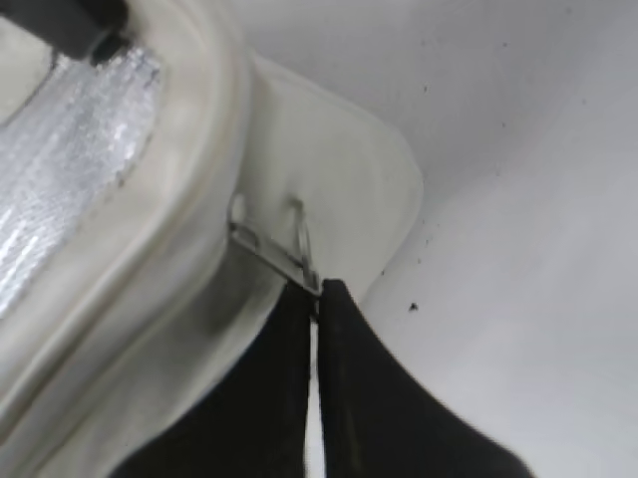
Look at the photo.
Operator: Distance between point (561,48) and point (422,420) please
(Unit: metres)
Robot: roughly 0.164 metres
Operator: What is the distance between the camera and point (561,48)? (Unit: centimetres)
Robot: roughly 18.1 centimetres
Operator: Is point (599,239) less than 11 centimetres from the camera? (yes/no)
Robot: no
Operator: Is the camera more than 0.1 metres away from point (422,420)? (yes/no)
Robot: no
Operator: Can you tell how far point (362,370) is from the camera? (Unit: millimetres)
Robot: roughly 80 millimetres
